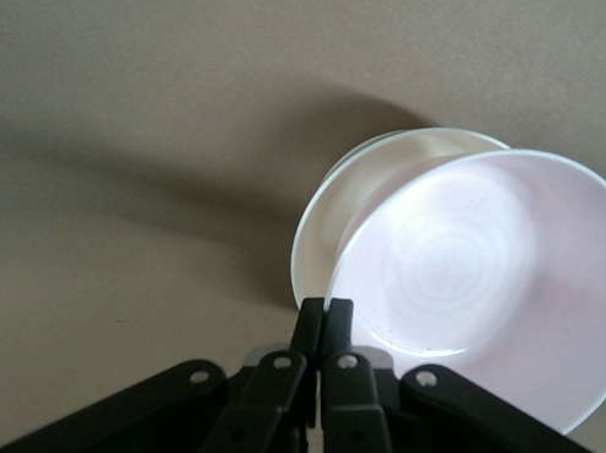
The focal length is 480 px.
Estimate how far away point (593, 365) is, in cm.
18.1
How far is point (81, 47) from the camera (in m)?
0.198
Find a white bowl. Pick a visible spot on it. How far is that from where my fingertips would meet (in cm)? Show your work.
Where the fingertips would meet: at (326, 346), depth ≈ 16.4 cm
White bowl: at (336, 203), depth ≈ 22.5 cm
Ahead = object depth − fingertip depth = 22.5 − 16.4 = 6.1 cm
Right of the fingertips ≈ 0.1 cm
Down from the fingertips ≈ -4.5 cm
Straight-line distance = √(ahead² + right² + down²) = √(6.1² + 0.1² + (-4.5)²) = 7.6 cm
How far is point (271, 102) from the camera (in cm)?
21.6
